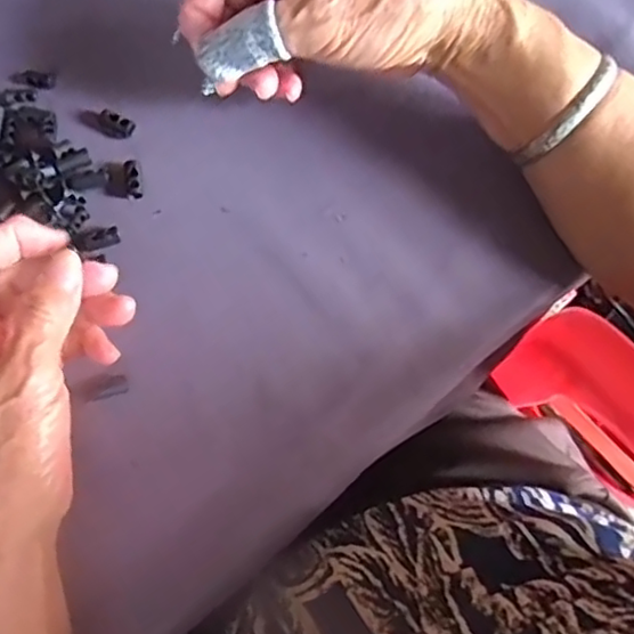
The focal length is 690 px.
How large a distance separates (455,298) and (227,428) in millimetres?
133

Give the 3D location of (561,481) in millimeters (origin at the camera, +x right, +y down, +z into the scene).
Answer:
(142, 99, 420)

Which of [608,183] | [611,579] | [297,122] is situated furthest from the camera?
[297,122]

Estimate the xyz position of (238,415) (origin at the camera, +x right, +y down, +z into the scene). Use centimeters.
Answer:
(-3.9, 4.9, 33.4)

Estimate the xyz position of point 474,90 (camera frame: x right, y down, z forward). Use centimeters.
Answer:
(7.1, -10.4, 34.5)

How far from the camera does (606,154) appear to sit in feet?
1.092

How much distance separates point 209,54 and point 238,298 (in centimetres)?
11.4

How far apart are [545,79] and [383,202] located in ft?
0.295

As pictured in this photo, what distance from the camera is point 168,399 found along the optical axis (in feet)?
1.086

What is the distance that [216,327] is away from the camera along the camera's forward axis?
0.341 meters

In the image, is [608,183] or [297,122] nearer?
[608,183]

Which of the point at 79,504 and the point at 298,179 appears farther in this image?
the point at 298,179

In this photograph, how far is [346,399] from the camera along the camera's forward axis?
341 mm

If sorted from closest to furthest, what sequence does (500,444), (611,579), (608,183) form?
(611,579) → (608,183) → (500,444)

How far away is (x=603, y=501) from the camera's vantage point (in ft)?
1.441

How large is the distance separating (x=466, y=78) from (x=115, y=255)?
7.37 inches

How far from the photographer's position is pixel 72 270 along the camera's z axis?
0.913 feet

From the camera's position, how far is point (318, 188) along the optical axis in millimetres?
369

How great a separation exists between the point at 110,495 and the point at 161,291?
0.342 feet

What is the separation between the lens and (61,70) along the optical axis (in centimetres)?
36.8

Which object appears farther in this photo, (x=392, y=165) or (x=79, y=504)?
(x=392, y=165)

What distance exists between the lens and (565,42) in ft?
1.074

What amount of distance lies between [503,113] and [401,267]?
8.3 cm
